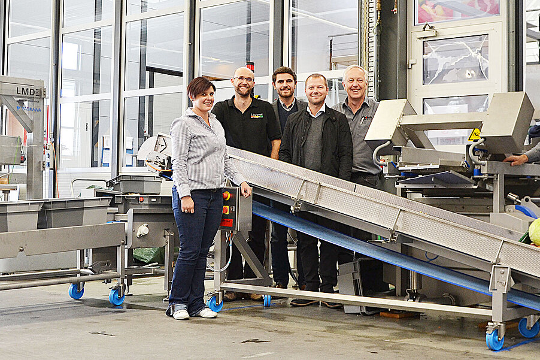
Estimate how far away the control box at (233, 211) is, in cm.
409.4
